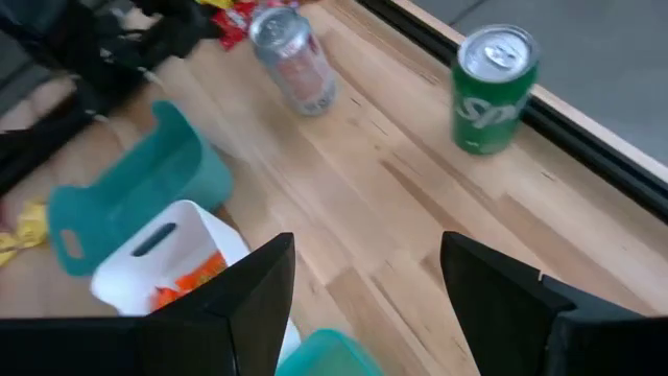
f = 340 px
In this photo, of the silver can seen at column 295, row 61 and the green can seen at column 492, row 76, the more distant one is the silver can.
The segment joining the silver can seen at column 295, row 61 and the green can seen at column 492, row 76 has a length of 0.191 metres.
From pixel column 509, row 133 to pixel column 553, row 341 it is 0.293 metres.
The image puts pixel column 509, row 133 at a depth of 0.313 metres.
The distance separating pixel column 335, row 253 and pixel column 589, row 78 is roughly 1.295 metres.
